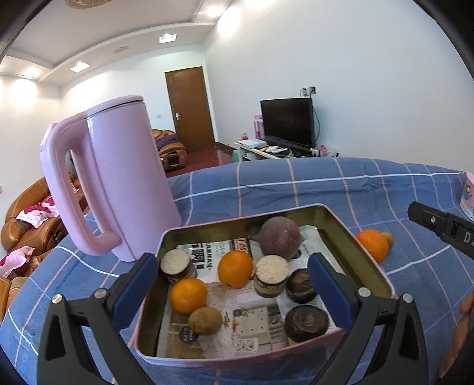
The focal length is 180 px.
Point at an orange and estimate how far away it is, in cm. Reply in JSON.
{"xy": [236, 265], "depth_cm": 16.7}
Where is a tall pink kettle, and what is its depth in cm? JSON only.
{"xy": [109, 139], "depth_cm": 16.0}
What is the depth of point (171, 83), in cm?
322.8
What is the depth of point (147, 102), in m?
3.201
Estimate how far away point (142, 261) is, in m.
0.090
